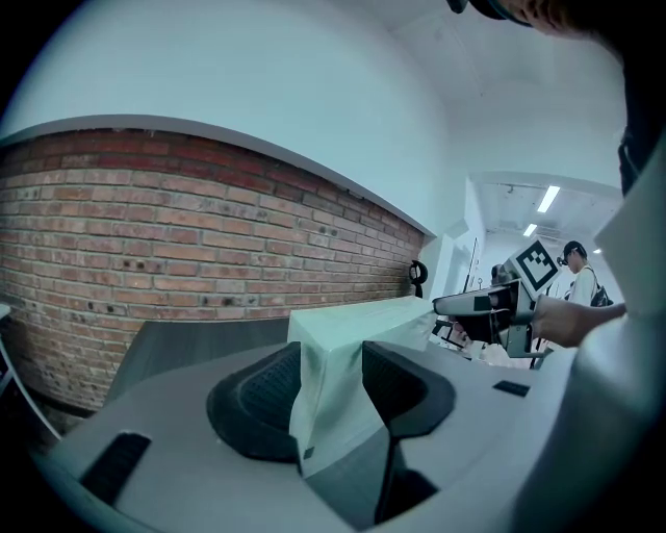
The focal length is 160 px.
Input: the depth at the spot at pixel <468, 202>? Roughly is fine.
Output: 122 centimeters.
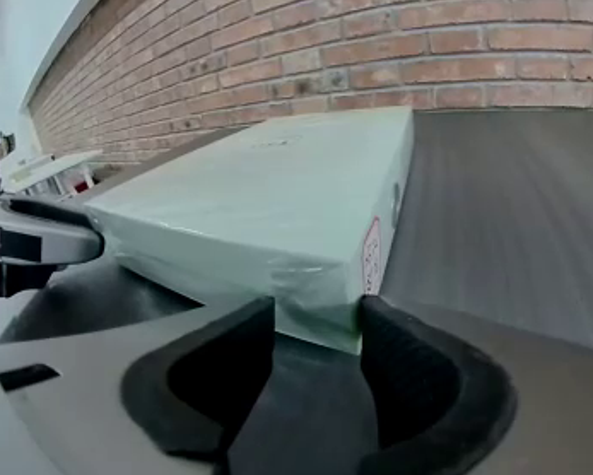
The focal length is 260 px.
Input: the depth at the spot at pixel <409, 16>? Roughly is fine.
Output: 36 centimeters.
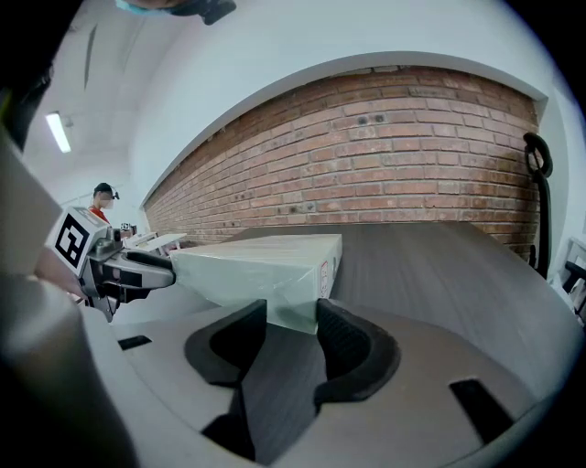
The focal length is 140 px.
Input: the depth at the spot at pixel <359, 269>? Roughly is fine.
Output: 31 centimeters.
